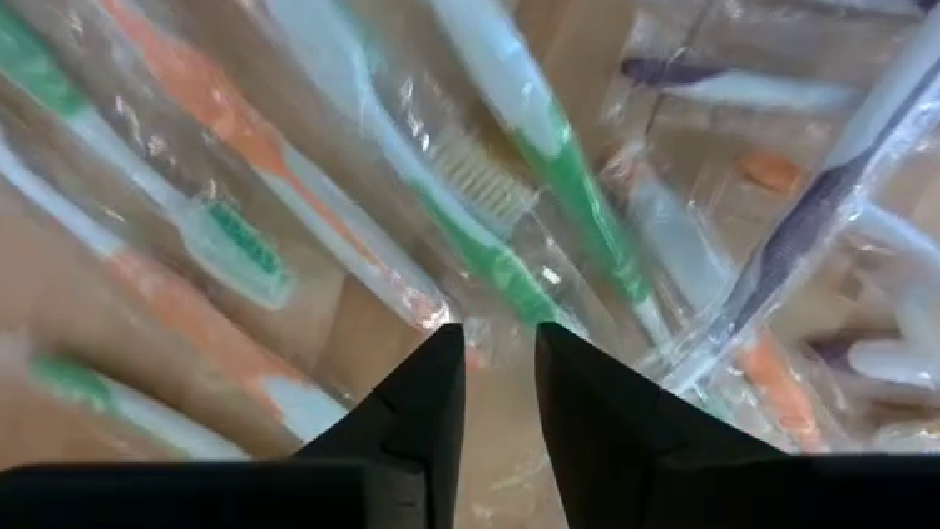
In this image, how far are the gripper's fingertips from the green-handled toothbrush at column 566, row 177? Tell me briefly.
=> Approximately 52 mm.
